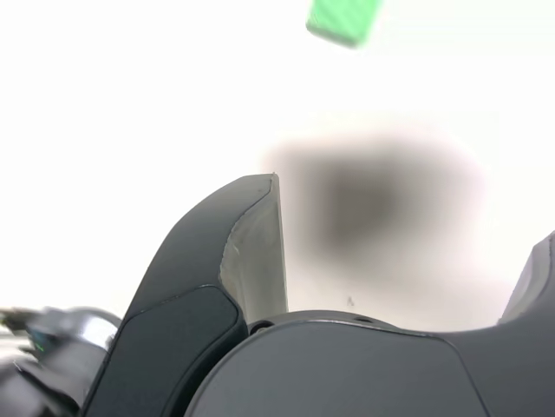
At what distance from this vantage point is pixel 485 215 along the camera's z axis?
26.8 centimetres

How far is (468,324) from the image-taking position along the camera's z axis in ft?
1.023

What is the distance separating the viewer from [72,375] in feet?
1.030

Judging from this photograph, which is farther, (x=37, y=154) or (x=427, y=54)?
(x=37, y=154)

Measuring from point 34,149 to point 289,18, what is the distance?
0.240 meters

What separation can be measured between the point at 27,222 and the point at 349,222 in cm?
30.3

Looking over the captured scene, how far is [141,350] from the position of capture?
6.3 centimetres

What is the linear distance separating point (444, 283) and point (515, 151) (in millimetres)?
123

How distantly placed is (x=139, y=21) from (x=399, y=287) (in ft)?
0.987

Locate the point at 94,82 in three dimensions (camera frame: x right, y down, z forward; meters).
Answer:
(-0.140, -0.099, 0.262)

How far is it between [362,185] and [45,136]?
269 mm

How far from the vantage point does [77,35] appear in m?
0.249

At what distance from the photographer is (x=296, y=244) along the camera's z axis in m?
0.300

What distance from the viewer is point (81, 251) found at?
1.083 feet

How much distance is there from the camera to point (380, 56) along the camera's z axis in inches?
9.14

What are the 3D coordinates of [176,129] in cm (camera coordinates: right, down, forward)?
(-7.8, -6.3, 27.0)

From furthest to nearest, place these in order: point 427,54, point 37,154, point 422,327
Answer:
point 422,327, point 37,154, point 427,54

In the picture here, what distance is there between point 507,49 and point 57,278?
0.438 m

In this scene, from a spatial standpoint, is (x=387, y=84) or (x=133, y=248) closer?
(x=387, y=84)

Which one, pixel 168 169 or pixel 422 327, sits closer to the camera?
pixel 168 169

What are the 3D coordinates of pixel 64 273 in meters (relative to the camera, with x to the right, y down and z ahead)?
(-0.216, 0.066, 0.344)

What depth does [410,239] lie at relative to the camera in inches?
11.20

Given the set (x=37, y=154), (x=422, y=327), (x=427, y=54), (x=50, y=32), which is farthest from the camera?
(x=422, y=327)
